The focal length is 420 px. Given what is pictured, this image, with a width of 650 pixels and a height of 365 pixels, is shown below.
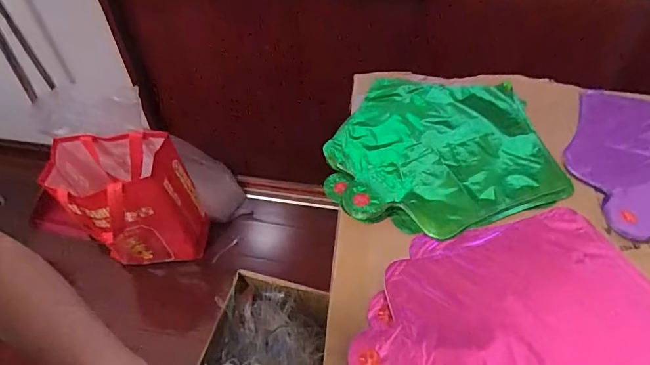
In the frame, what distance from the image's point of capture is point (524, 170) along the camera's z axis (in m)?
0.438

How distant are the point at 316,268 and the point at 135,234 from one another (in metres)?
0.544

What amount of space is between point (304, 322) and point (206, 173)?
0.668 m

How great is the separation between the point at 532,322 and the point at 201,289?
45.29 inches

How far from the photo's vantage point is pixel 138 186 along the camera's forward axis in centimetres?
96.0

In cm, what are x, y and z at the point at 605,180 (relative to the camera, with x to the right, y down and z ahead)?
(29.0, -0.2, 43.1)

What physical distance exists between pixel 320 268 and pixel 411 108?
908mm

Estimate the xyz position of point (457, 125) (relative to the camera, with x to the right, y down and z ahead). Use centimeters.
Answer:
(15.6, -6.7, 48.8)

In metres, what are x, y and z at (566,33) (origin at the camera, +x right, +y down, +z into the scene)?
(0.500, -0.307, 0.859)

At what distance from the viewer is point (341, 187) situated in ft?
1.384

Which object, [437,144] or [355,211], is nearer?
[355,211]

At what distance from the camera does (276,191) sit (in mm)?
1433

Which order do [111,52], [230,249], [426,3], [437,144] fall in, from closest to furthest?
[437,144], [426,3], [111,52], [230,249]

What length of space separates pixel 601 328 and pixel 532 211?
117 mm

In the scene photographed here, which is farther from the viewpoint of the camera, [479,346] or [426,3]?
[426,3]

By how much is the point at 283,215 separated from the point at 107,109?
2.018 feet

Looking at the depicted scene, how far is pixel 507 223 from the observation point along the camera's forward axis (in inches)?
15.60

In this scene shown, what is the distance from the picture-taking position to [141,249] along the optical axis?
1163 millimetres

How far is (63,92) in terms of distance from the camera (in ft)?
3.609

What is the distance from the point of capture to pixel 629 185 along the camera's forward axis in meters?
0.430

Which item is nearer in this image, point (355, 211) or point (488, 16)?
point (355, 211)

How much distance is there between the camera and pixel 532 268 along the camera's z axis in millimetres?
364

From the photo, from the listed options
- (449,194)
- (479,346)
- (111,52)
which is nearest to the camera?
(479,346)
